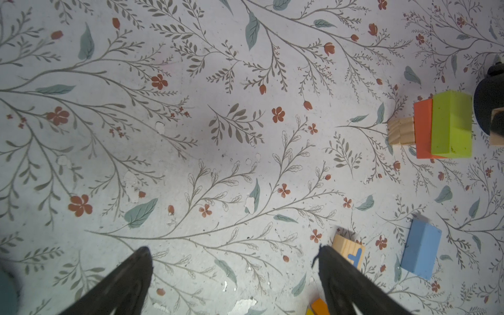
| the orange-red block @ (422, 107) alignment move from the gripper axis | 8.1 inches right / 1.7 inches up |
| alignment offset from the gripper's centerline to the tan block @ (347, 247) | 4.8 inches right / 3.3 inches down |
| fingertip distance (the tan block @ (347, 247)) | 6.4 inches |
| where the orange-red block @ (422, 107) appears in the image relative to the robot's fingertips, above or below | above |
